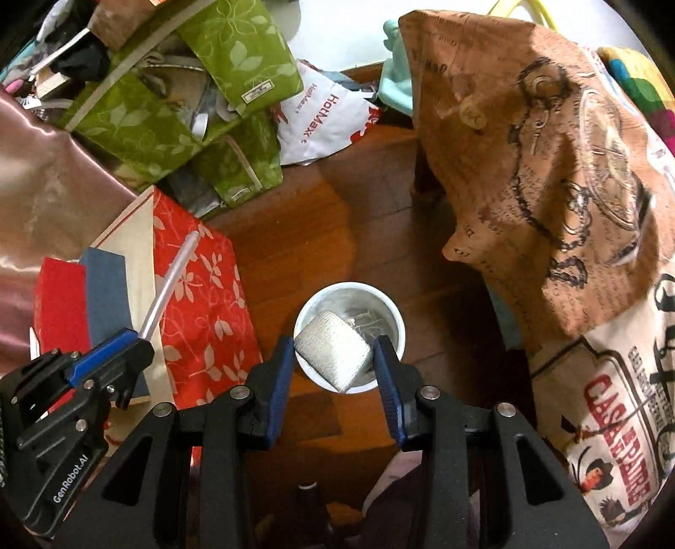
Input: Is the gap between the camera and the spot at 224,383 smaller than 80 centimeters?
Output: yep
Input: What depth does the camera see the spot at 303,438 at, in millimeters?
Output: 547 millimeters
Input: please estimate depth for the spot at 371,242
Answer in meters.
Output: 0.633 meters
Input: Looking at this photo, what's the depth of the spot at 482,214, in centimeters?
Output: 22.0 centimeters
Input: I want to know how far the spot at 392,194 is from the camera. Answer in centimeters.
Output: 65.2 centimeters
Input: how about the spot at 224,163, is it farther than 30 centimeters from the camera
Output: yep
